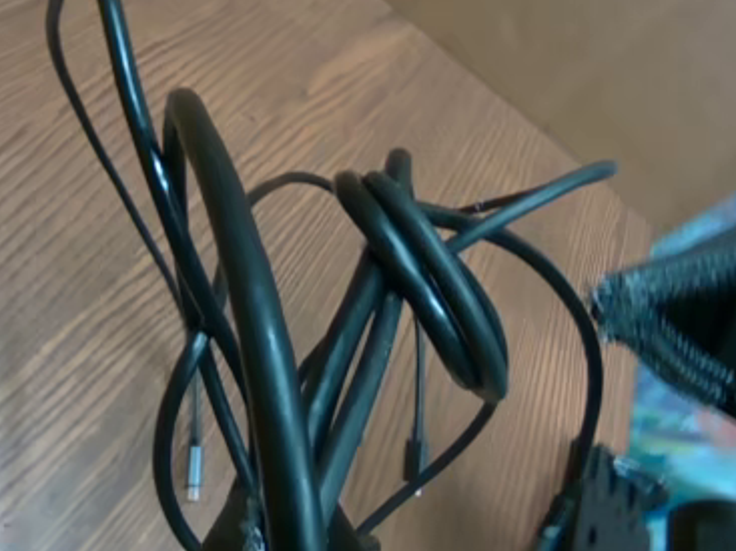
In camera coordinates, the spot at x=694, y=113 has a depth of 77.1 centimetres.
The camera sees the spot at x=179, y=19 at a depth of 58.4 centimetres.
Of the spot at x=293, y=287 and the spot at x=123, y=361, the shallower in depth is the spot at x=123, y=361.
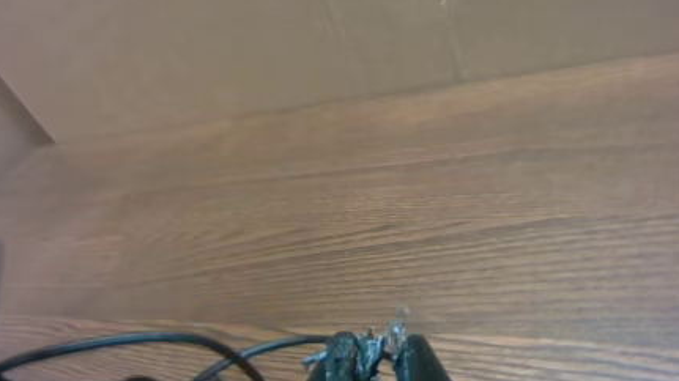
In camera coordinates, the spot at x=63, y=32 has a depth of 83.8 centimetres.
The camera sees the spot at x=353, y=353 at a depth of 8.3 centimetres.
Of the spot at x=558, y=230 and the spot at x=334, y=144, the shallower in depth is the spot at x=558, y=230.
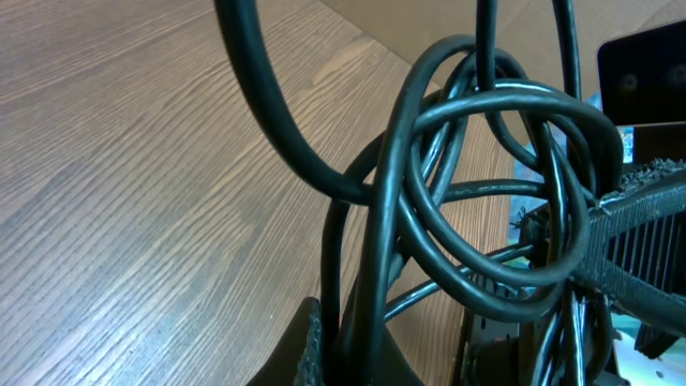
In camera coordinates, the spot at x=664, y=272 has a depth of 12.3 centimetres.
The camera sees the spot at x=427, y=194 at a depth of 8.3 centimetres.
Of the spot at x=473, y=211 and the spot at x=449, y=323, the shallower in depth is the spot at x=449, y=323.
